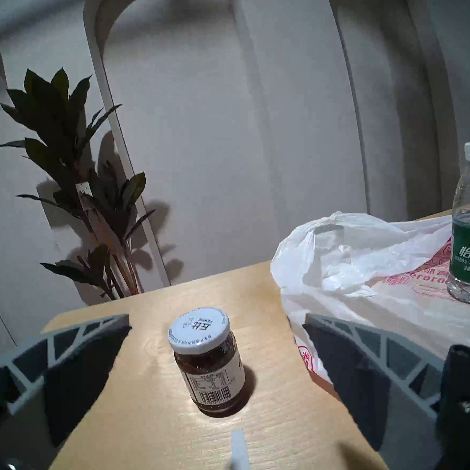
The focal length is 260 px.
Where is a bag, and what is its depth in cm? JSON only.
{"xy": [358, 268], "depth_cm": 37.1}
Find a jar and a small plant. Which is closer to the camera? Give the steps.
Jar: at (202, 339), depth ~ 20.4 cm
Small plant: at (46, 108), depth ~ 92.2 cm
Compare the depths: 20.4 < 92.2
Closer to the camera: jar
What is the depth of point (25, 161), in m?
1.397
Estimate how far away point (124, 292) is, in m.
1.444
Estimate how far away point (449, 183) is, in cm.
160.0
